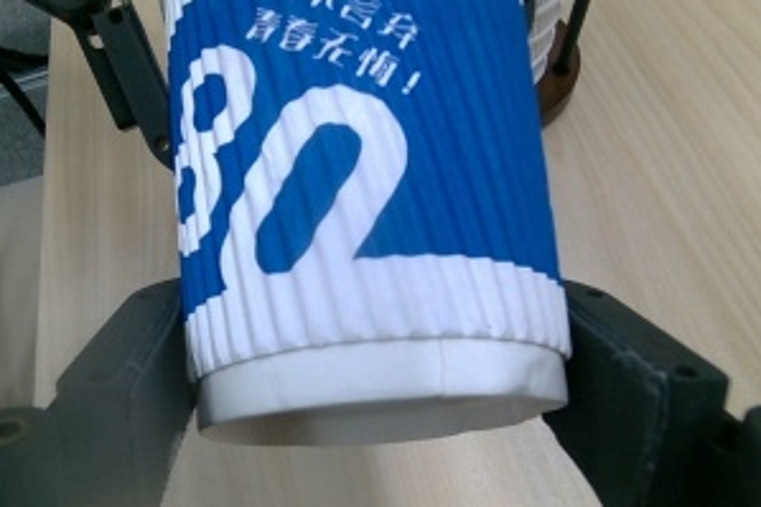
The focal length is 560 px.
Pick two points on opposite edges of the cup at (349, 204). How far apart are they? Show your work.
Actual size ≈ 5.0 cm
Endpoints: (179, 216), (547, 192)
Apparent size = √((547 − 179)² + (216 − 192)²) = 369 px
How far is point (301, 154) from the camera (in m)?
0.07
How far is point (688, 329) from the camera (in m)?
0.22
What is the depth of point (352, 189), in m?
0.07
